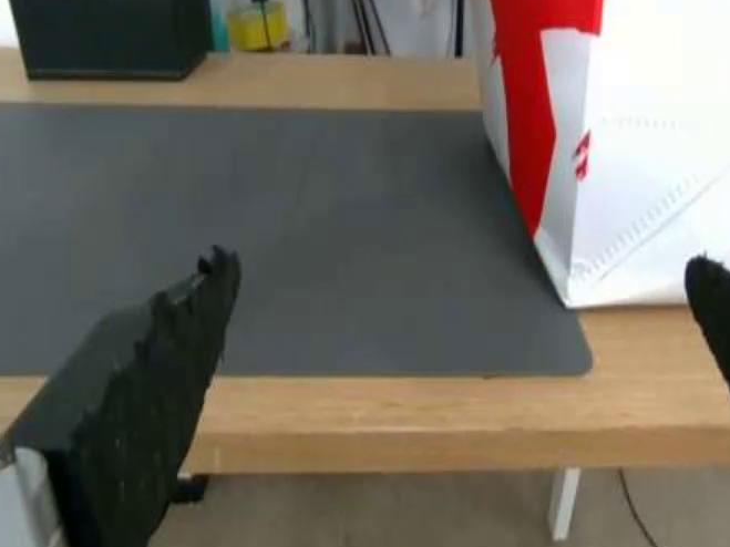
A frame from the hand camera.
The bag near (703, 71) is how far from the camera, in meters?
approximately 0.269 m
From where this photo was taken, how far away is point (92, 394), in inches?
approximately 3.3 in
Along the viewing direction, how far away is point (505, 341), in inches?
approximately 12.2 in
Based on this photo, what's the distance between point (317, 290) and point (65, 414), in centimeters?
approximately 28.2 cm
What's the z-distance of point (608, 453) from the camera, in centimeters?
approximately 26.0 cm
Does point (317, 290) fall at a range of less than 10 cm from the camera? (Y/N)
N
